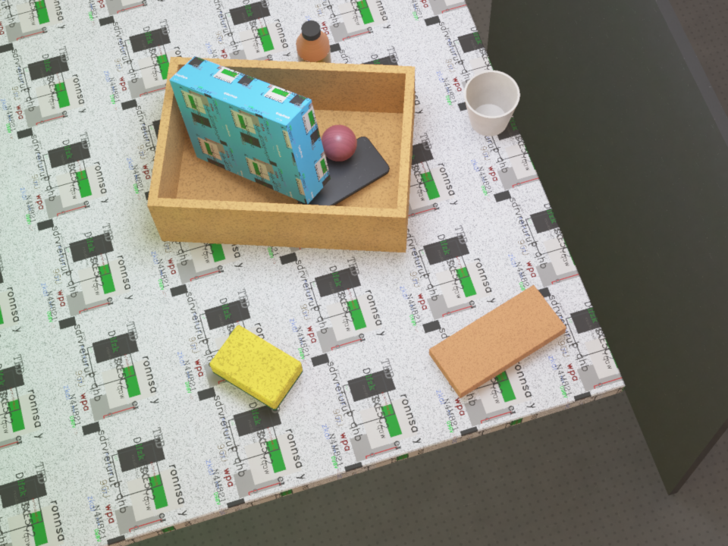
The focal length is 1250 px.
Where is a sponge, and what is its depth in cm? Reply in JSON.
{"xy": [256, 367], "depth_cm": 181.8}
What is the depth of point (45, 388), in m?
1.853
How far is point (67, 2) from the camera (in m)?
2.138
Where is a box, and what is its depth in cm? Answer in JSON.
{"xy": [497, 341], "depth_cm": 183.5}
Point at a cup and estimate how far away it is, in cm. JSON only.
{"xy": [491, 101], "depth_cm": 201.8}
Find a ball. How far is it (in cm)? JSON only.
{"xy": [339, 142], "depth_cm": 191.4}
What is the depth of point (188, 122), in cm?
192.6
